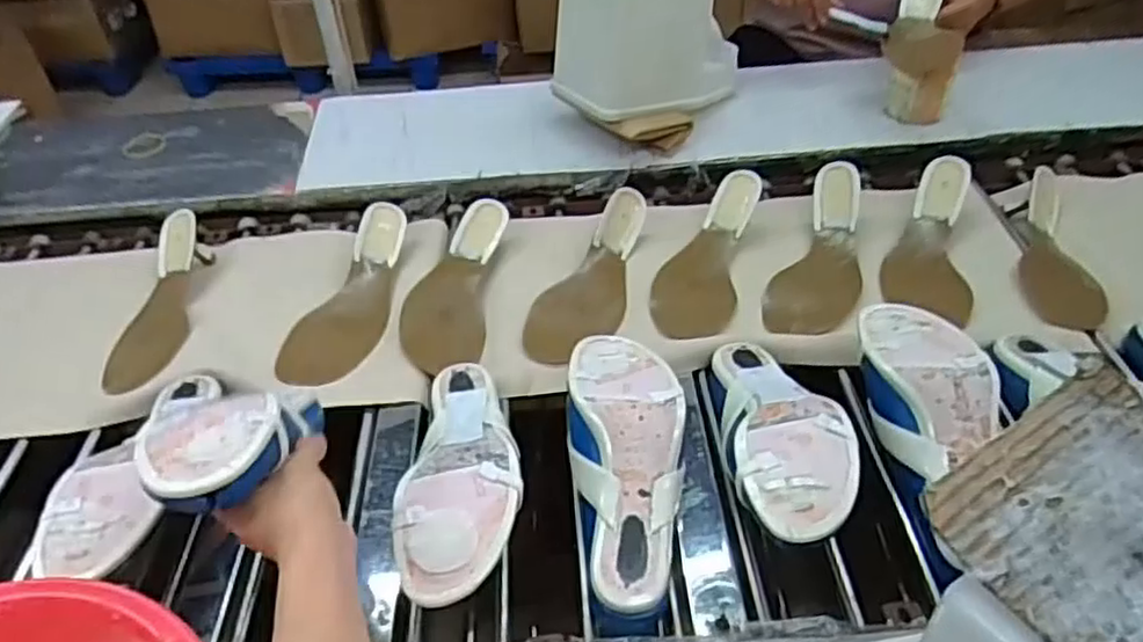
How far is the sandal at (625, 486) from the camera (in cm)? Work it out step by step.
Edges: (622, 336), (622, 636)
Actual span ~ 24.3 cm
Apparent span = 636 - 336 = 300 px
Focal length ~ 810 px
Depth = focal length * actual span / apparent span = 810 * 24.3 / 300 = 65.6 cm
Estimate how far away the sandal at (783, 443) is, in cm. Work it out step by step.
Edges: (756, 344), (790, 544)
Actual span ~ 16.8 cm
Apparent span = sqrt((790 - 756)**2 + (544 - 344)**2) = 203 px
Depth = focal length * actual span / apparent span = 810 * 16.8 / 203 = 67.0 cm
